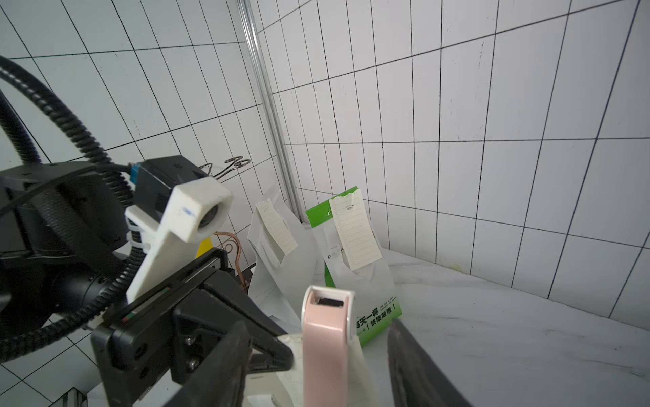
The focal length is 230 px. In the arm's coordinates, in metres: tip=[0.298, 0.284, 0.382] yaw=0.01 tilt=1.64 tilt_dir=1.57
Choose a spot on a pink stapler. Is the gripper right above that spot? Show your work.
Pink stapler: at (325, 345)
Spot straight below the gripper: below the picture
Gap right in the picture ≈ -0.002 m
Gap up in the picture ≈ 0.015 m
Picture right, in the arm's axes = (cos(yaw), sin(yaw)) = (cos(0.01), sin(0.01)) = (1.000, 0.010)
Picture up, in the arm's axes = (-sin(yaw), cos(yaw)) = (-0.010, 1.000)
Move = gap right × picture right + gap up × picture up = -0.002 × (1.000, 0.010) + 0.015 × (-0.010, 1.000) = (-0.002, 0.015) m
Goal = tip + move = (0.298, 0.284) + (-0.002, 0.015) = (0.296, 0.299) m
Length of the move = √((-0.002)² + 0.015²) = 0.015 m
Lined up (within 0.02 m)? 0.015 < 0.02, so yes
